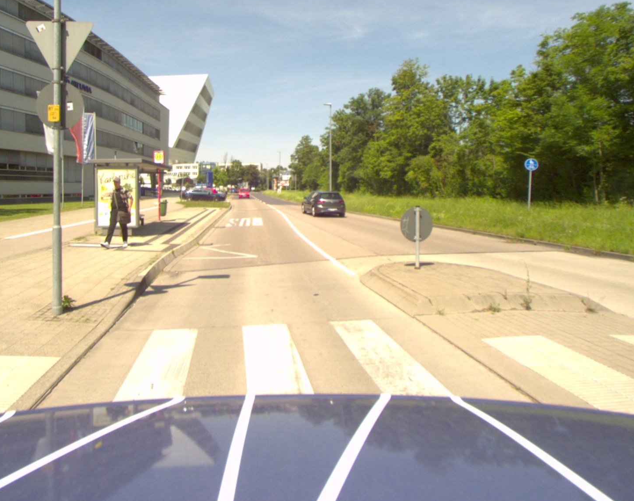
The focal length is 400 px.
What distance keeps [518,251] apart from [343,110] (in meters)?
68.3

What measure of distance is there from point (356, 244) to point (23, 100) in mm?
33545

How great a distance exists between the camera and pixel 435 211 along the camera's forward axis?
20584 millimetres

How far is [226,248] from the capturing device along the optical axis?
12.0 metres

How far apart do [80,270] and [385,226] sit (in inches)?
544

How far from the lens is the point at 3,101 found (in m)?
27.4

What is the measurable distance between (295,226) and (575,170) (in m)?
18.8

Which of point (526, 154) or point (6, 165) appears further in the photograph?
point (6, 165)

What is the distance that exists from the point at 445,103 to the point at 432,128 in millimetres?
5669

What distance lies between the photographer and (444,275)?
7.52 m

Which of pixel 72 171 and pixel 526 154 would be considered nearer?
pixel 526 154

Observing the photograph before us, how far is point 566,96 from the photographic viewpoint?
2452 cm

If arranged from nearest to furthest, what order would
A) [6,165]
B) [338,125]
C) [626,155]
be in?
[626,155]
[6,165]
[338,125]

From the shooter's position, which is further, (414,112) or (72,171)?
(414,112)

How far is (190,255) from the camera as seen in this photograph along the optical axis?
10572mm

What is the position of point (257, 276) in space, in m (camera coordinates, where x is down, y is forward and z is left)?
(0.50, 8.06, 1.27)

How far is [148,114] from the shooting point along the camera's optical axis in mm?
55026

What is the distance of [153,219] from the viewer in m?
18.6

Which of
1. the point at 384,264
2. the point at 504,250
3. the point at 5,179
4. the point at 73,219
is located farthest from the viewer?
the point at 5,179

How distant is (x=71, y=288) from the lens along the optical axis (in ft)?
19.6

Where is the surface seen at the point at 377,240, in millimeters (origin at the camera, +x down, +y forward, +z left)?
(-404, 13526, -1815)

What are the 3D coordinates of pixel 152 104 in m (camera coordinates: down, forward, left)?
(-22.72, 57.19, 26.01)

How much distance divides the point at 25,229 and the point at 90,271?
343 inches
